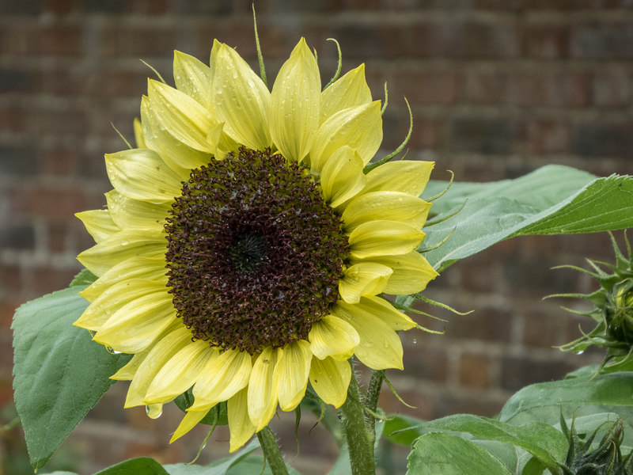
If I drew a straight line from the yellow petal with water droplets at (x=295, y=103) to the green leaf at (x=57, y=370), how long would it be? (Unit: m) I get 0.132m.
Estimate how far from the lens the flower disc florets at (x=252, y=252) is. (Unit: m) It's 0.432m away.
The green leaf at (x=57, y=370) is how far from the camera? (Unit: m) Estimated at 0.421m.
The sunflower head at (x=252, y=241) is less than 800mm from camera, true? yes
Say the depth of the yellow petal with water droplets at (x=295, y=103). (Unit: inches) Approximately 16.0in.
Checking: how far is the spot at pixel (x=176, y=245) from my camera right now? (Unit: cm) Somewhere near 42.6cm.
